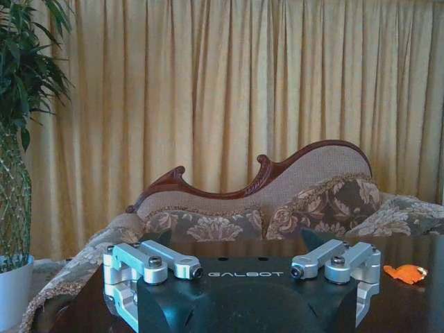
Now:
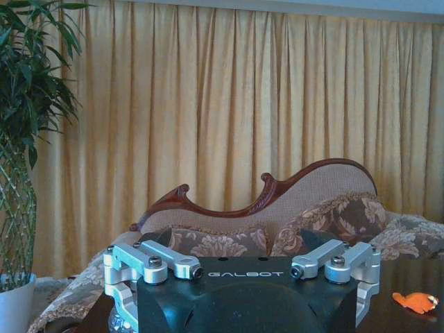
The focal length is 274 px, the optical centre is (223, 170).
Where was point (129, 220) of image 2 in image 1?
[125, 202]
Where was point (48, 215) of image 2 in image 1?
[43, 198]
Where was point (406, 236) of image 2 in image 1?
[399, 215]
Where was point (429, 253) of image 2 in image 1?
[421, 231]
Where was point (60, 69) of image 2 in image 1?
[50, 48]
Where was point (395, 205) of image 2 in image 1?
[389, 185]
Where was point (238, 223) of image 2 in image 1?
[234, 204]
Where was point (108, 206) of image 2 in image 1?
[104, 189]
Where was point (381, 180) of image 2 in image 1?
[377, 162]
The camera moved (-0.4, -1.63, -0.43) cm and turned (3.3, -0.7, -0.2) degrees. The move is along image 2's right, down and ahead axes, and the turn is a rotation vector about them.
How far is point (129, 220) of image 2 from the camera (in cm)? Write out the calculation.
Same point in image 1: (125, 202)
Lens distortion: small
Corrected for the turn = (125, 202) rotated by (-3.3, 0.7, 0.2) degrees = (128, 218)
Disparity in y = 218 - 220 = -2 px, too small to triangulate
Depth by eye ≈ 227.1 cm
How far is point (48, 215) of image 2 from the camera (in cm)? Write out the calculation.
Same point in image 1: (43, 198)
Lens distortion: small
Corrected for the turn = (43, 198) rotated by (-3.3, 0.7, 0.2) degrees = (46, 213)
Disparity in x = 46 - 48 = -2 px, too small to triangulate
Depth by eye ≈ 218.2 cm
